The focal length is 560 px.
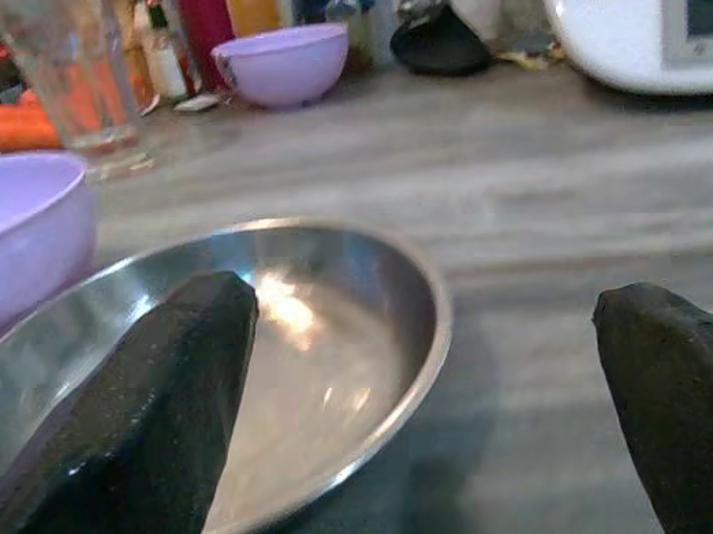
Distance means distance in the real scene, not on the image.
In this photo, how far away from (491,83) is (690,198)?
1.007 feet

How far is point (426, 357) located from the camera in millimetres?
160

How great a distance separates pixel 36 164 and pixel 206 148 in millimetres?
224

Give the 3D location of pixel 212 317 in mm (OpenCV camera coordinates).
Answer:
(-21, 7, 81)

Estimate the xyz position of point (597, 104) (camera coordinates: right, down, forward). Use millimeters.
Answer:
(188, -127, 420)

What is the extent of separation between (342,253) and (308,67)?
14.83 inches

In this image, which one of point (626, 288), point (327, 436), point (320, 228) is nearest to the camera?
point (626, 288)

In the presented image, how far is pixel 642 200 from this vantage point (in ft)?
0.882

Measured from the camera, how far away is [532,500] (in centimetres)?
13.8

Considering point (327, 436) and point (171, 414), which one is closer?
point (171, 414)

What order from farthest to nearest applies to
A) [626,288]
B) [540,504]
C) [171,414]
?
[540,504] > [626,288] > [171,414]

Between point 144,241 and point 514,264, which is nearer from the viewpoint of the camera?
point 514,264

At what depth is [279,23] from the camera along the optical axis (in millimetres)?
659

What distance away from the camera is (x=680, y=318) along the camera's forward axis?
0.076 metres

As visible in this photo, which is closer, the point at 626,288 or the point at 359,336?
the point at 626,288

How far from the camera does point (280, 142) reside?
0.473 metres

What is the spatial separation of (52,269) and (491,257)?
7.07 inches

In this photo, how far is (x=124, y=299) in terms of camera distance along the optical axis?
0.743 ft

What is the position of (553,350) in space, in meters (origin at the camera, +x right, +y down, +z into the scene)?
(0.067, 0.028, 0.184)

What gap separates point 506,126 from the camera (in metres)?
0.411

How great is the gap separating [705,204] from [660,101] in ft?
0.598

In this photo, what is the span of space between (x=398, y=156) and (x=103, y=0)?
24.6 cm

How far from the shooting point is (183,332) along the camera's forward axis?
74 millimetres
